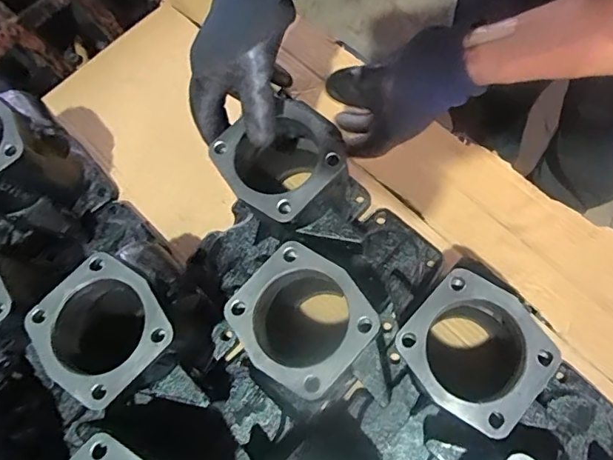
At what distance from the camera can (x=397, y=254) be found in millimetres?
488

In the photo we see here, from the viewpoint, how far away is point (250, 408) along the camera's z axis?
475 mm

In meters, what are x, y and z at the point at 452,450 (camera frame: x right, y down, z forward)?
(0.117, 0.175, 0.392)

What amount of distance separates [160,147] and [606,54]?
18.75 inches

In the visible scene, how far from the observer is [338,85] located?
423 millimetres

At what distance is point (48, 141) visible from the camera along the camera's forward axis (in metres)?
0.512

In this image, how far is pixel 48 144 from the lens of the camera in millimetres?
513

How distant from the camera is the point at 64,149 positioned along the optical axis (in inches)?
21.17

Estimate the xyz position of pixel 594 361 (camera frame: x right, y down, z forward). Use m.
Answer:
(0.273, 0.125, 0.446)

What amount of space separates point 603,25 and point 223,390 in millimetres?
440

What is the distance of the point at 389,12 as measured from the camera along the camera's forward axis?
4.455ft

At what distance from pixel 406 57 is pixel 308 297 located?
254 millimetres

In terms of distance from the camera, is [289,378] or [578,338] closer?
[289,378]

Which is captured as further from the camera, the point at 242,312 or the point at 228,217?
the point at 228,217

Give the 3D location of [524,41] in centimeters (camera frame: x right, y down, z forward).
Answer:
(15.5, -13.4, 33.0)

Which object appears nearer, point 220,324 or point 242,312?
point 242,312

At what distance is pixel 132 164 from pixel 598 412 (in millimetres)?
544

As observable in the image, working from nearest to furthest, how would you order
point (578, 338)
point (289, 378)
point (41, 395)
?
1. point (289, 378)
2. point (578, 338)
3. point (41, 395)

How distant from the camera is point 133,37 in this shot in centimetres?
65.0

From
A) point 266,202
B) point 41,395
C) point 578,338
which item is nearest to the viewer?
point 266,202

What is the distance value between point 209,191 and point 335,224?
0.173 m

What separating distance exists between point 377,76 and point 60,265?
369mm

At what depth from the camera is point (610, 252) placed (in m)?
0.475
